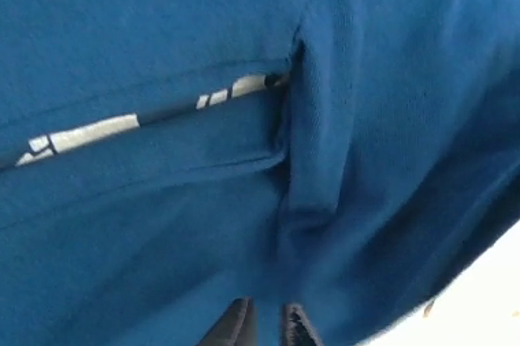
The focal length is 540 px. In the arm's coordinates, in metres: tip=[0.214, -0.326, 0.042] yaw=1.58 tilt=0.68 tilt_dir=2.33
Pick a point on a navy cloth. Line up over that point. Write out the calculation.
Navy cloth: at (331, 88)
Where the gripper would land: (225, 271)
Gap right in the picture ~ 0.026 m
Gap up in the picture ~ 0.058 m
Picture right, in the arm's axes = (cos(yaw), sin(yaw)) = (cos(1.58), sin(1.58)) = (-0.009, 1.000)
Picture up, in the arm's axes = (-sin(yaw), cos(yaw)) = (-1.000, -0.009)
Move = gap right * picture right + gap up * picture up = 0.026 * (-0.009, 1.000) + 0.058 * (-1.000, -0.009) = (-0.058, 0.025) m
New position = tip + move = (0.214, -0.326) + (-0.058, 0.025) = (0.156, -0.301) m
Length of the move = sqrt((-0.058)**2 + 0.025**2) = 0.063 m
Lined up to begin with (within 0.02 m)? 0.063 >= 0.02, so no
